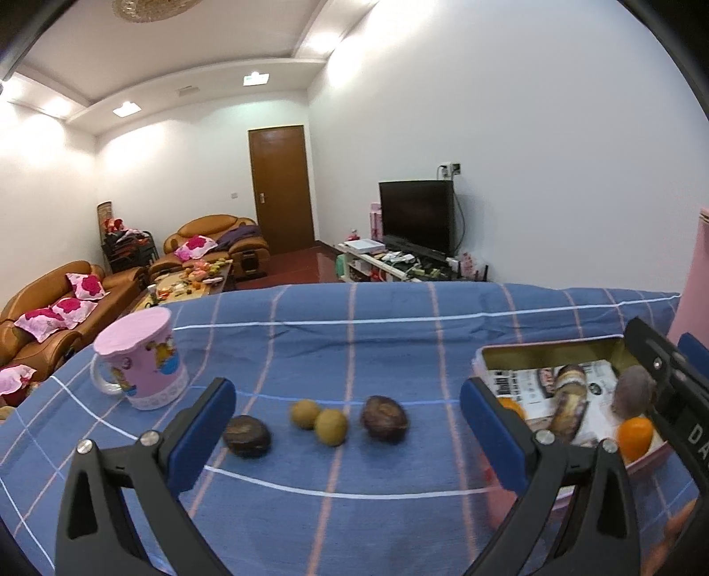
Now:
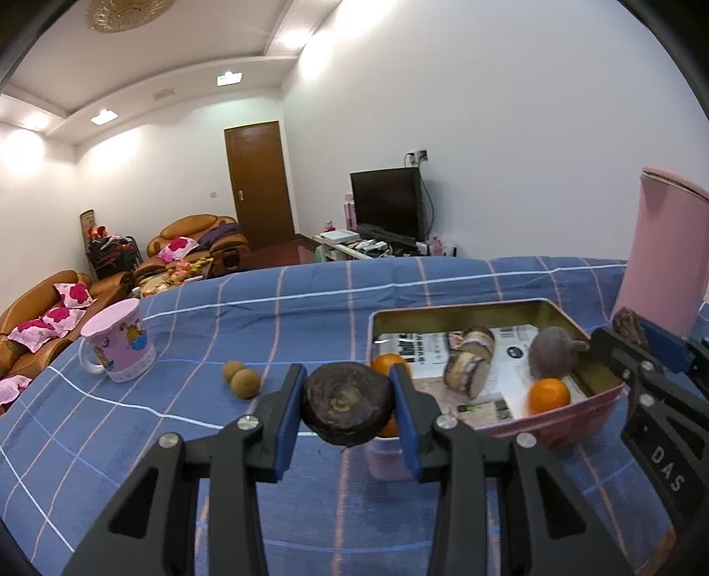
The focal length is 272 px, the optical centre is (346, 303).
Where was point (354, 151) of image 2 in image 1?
[383, 160]
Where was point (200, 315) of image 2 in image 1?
[246, 333]
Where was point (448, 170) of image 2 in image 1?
[482, 185]
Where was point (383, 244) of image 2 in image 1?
[411, 257]
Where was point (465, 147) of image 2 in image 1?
[500, 163]
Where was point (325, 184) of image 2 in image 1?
[350, 192]
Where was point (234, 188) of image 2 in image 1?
[256, 190]
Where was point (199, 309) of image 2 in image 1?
[245, 325]
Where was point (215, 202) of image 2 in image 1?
[236, 203]
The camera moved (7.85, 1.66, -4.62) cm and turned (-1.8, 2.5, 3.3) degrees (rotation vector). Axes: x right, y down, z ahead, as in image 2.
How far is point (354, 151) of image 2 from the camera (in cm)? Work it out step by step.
Match in image 1: (383, 160)
Lens distortion: too large to triangulate
Estimated depth ≈ 214.3 cm
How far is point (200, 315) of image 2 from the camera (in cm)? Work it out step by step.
Match in image 1: (246, 333)
Lens distortion: too large to triangulate
Estimated depth ≈ 34.8 cm
